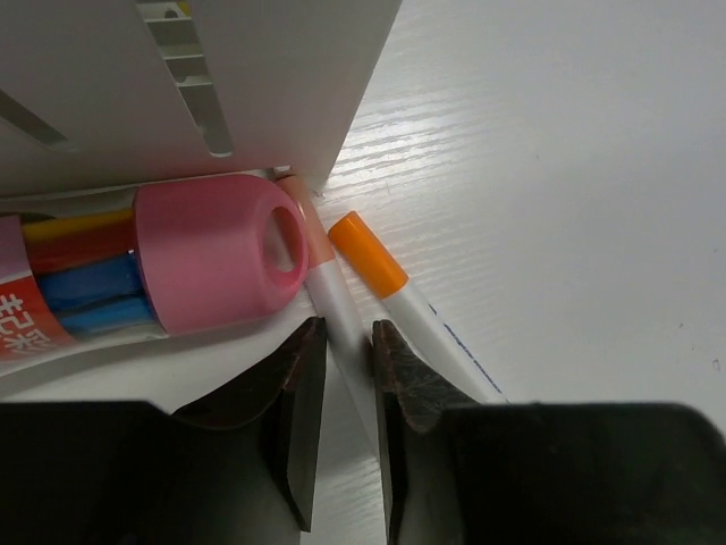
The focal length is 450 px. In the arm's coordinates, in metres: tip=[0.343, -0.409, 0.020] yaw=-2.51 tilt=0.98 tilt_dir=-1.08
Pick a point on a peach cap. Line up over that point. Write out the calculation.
Peach cap: at (318, 241)
Where the gripper would land: (348, 327)
Offset right in the picture: about -0.010 m
Offset up in the picture: about 0.028 m
Picture right, in the arm's axes = (cos(yaw), sin(yaw)) = (cos(-2.51), sin(-2.51)) = (-0.807, -0.590)
Picture up, in the arm's axes = (-sin(yaw), cos(yaw)) = (0.590, -0.807)
Move = offset right * picture right + offset up * picture up = -0.010 * (-0.807, -0.590) + 0.028 * (0.590, -0.807) = (0.025, -0.017) m
New position = tip + move = (0.343, -0.409) + (0.025, -0.017) = (0.368, -0.426) m
Distance to move = sqrt(0.025^2 + (-0.017)^2) = 0.030 m
Lined up to begin with (within 0.02 m)? 0.030 >= 0.02, so no
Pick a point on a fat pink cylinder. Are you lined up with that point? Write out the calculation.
Fat pink cylinder: at (216, 256)
Where the gripper would land: (348, 327)
Offset right in the picture: about -0.038 m
Offset up in the picture: about 0.019 m
Picture right, in the arm's axes = (cos(yaw), sin(yaw)) = (cos(-2.51), sin(-2.51)) = (-0.807, -0.590)
Picture up, in the arm's axes = (-sin(yaw), cos(yaw)) = (0.590, -0.807)
Move = offset right * picture right + offset up * picture up = -0.038 * (-0.807, -0.590) + 0.019 * (0.590, -0.807) = (0.042, 0.007) m
New position = tip + move = (0.343, -0.409) + (0.042, 0.007) = (0.385, -0.402) m
Distance to move = sqrt(0.042^2 + 0.007^2) = 0.043 m
Lined up (within 0.02 m)? 0.043 >= 0.02, so no
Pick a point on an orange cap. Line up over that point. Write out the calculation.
Orange cap: at (391, 286)
Where the gripper would land: (348, 327)
Offset right in the picture: about 0.015 m
Offset up in the picture: about 0.014 m
Picture right, in the arm's axes = (cos(yaw), sin(yaw)) = (cos(-2.51), sin(-2.51)) = (-0.807, -0.590)
Picture up, in the arm's axes = (-sin(yaw), cos(yaw)) = (0.590, -0.807)
Move = offset right * picture right + offset up * picture up = 0.015 * (-0.807, -0.590) + 0.014 * (0.590, -0.807) = (-0.004, -0.020) m
New position = tip + move = (0.343, -0.409) + (-0.004, -0.020) = (0.339, -0.429) m
Distance to move = sqrt((-0.004)^2 + (-0.020)^2) = 0.02040 m
Lined up to begin with (within 0.02 m)? 0.02040 >= 0.02, so no
